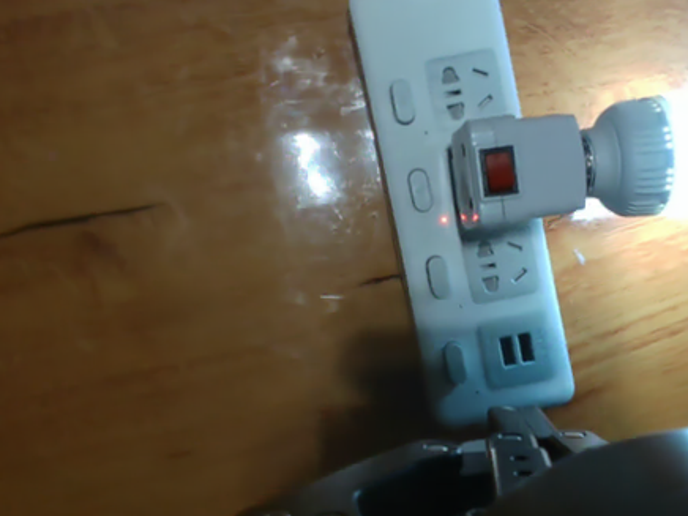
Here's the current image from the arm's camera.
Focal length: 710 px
- dist the spot at (201,215) to the spot at (59,114) (cm): 8.5
- the spot at (201,215) z distance from camera (cm): 36.9
- camera range to the spot at (59,114) (cm): 36.9
- camera range to the spot at (684,84) (cm): 36.4
- depth to the spot at (641,11) (cm): 36.3
- point-to-point distance the spot at (164,166)–the spot at (278,486) (cm): 17.4
